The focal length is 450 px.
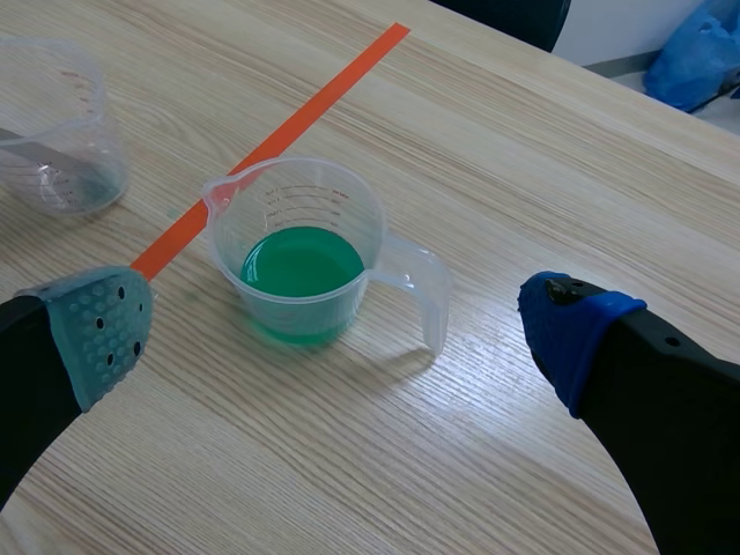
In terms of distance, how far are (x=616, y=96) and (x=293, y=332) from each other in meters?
0.413

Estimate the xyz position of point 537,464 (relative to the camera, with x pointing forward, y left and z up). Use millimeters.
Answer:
(273, -97, -115)

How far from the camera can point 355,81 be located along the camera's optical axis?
0.427 metres

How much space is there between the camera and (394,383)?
288mm

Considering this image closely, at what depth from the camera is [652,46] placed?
1602 mm

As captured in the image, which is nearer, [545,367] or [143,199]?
[545,367]

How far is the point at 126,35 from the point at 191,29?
0.194ft

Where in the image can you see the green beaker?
[306,248]

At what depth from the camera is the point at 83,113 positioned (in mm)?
335

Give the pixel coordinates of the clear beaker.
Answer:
(58, 139)

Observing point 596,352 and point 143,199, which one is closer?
point 596,352

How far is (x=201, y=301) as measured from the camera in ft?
0.985

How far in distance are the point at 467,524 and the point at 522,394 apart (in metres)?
0.086

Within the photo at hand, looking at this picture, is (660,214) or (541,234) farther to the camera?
(660,214)

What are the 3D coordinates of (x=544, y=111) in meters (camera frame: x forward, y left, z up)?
(0.435, -0.162, 0.158)

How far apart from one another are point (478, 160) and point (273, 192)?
0.662ft

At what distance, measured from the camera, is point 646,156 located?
1.375 feet

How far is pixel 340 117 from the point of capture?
40.1 centimetres

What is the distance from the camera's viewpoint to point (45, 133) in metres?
0.246
